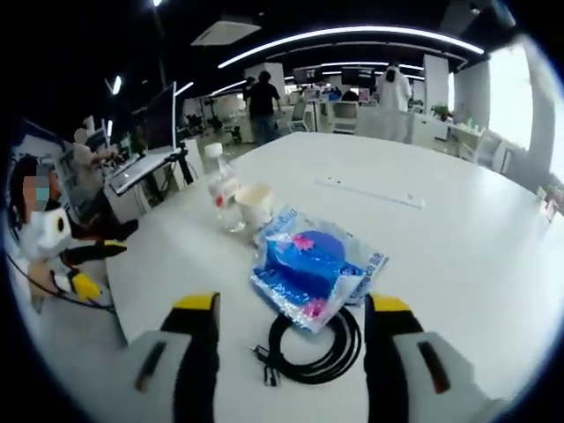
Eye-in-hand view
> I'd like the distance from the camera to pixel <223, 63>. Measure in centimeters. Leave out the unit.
354.6
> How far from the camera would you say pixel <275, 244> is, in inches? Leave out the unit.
10.7
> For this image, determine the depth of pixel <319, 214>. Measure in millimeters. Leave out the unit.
385
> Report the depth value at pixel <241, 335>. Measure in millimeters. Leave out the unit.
197
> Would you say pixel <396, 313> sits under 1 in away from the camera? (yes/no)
no
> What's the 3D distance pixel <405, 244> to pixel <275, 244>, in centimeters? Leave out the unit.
23.1
